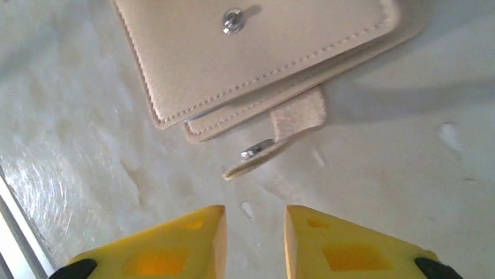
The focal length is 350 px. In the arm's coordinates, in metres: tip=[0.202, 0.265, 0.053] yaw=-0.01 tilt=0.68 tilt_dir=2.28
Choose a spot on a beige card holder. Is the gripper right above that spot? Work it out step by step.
Beige card holder: pixel (293, 1)
Spot straight below the gripper: (310, 188)
Gap right in the picture ~ 0.001 m
Gap up in the picture ~ 0.067 m
Picture right, in the arm's axes = (cos(yaw), sin(yaw)) = (cos(-0.01), sin(-0.01)) = (1.000, -0.010)
Picture up, in the arm's axes = (-sin(yaw), cos(yaw)) = (0.010, 1.000)
Move = gap right * picture right + gap up * picture up = 0.001 * (1.000, -0.010) + 0.067 * (0.010, 1.000) = (0.002, 0.067) m
Target = tip + move = (0.202, 0.265) + (0.002, 0.067) = (0.204, 0.332) m
Length of the move = sqrt(0.002**2 + 0.067**2) = 0.067 m
Lined up (within 0.02 m)? 0.067 >= 0.02, so no
